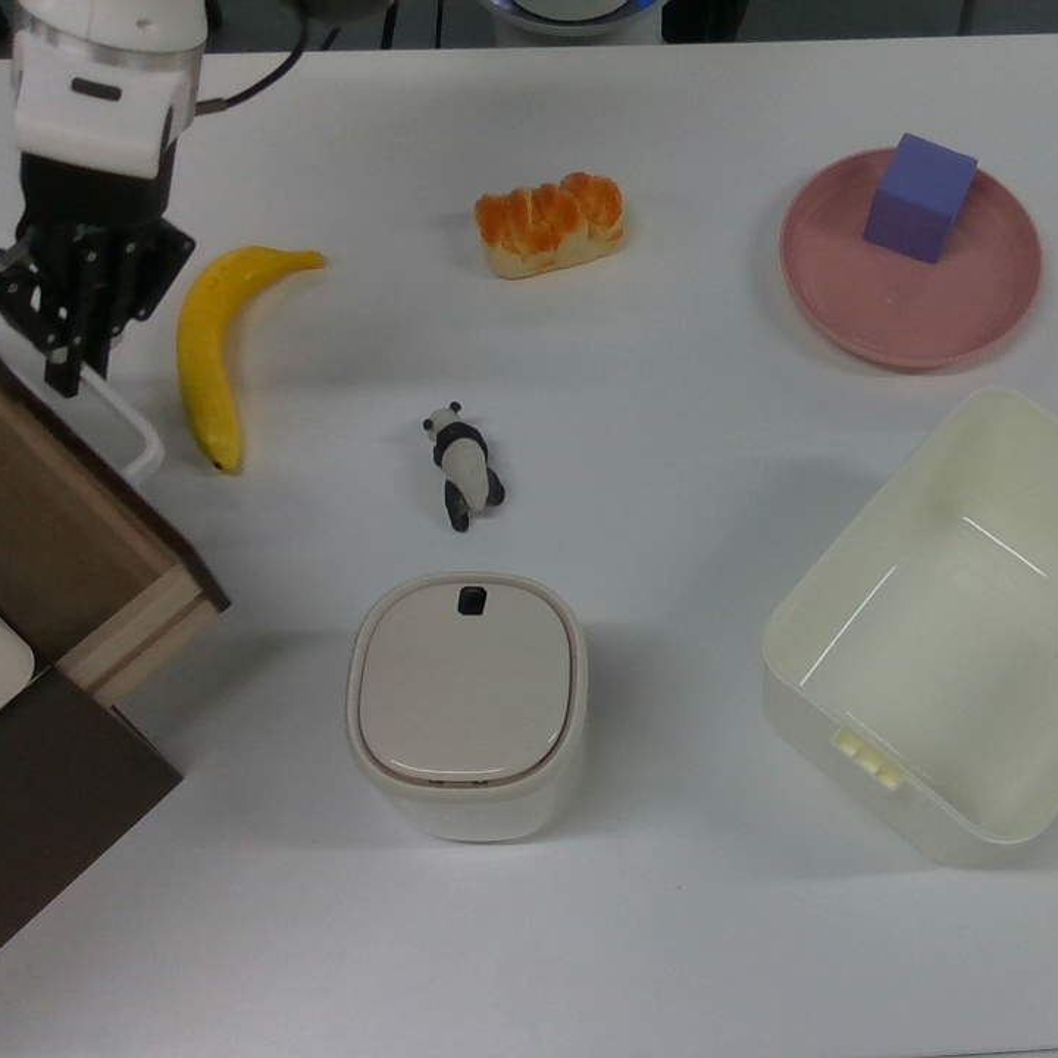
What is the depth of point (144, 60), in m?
0.630
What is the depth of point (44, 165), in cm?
66.4
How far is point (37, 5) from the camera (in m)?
0.617
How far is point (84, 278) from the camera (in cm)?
71.4
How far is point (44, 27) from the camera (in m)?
0.616
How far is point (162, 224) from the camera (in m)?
0.757
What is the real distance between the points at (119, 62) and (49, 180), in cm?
8.2
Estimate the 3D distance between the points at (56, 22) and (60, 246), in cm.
12.5
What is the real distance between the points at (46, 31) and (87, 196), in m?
0.084
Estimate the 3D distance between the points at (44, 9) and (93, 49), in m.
0.029
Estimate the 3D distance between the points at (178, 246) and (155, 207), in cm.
6.9
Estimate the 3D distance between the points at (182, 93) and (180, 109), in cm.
0.9
